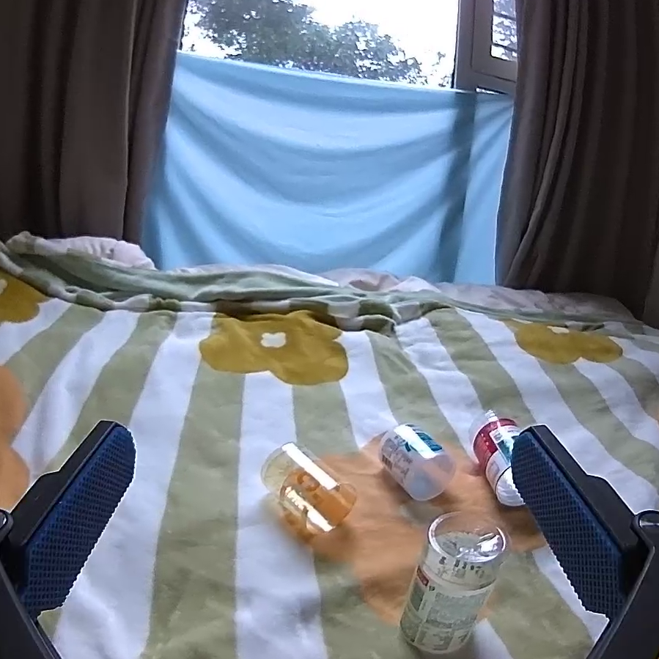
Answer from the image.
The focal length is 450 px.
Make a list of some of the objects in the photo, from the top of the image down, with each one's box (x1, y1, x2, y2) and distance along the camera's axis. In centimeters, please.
1. blue cloth: [142, 53, 512, 284], 126.7 cm
2. white pillow: [16, 233, 156, 270], 87.5 cm
3. red and white bottle: [471, 411, 525, 507], 46.0 cm
4. clear bottle with blue label: [380, 424, 455, 501], 42.6 cm
5. orange transparent bottle: [261, 443, 357, 539], 38.2 cm
6. clear plastic jar: [400, 511, 507, 654], 24.2 cm

